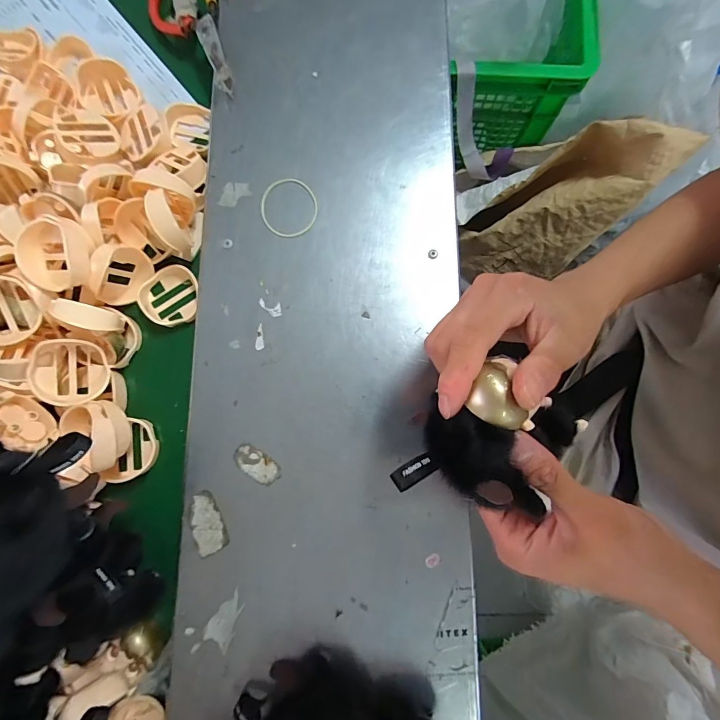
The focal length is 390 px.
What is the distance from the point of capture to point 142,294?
1.205 ft

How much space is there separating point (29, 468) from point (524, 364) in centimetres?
28.8

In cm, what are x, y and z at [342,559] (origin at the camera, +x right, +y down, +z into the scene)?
(-1.5, 16.3, 31.5)

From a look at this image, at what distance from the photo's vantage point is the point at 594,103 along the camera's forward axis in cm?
71.8

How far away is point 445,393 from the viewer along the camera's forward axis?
0.708 feet

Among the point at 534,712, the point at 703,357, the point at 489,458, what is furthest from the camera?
the point at 534,712

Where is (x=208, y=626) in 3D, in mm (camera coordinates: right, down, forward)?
(-120, 211, 305)

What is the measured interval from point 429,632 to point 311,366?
0.234 m

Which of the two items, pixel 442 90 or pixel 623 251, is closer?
pixel 623 251

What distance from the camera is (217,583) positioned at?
31.0 centimetres

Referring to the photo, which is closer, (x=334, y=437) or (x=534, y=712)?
(x=334, y=437)

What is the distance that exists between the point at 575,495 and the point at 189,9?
0.562m

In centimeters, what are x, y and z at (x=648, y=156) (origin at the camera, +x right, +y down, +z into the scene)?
(38.0, -26.9, 50.9)

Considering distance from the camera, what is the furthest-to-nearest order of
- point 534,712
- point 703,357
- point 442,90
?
point 534,712, point 442,90, point 703,357

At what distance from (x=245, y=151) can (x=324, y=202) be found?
3.66 inches

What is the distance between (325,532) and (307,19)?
0.490 metres

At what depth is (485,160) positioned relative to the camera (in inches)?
26.99

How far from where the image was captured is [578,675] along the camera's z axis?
53.6 centimetres

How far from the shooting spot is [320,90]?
383mm

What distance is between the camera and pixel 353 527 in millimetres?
320

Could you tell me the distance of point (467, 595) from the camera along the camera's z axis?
30.8 centimetres

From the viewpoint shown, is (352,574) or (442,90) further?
(442,90)

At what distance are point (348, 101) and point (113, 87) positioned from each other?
250 millimetres
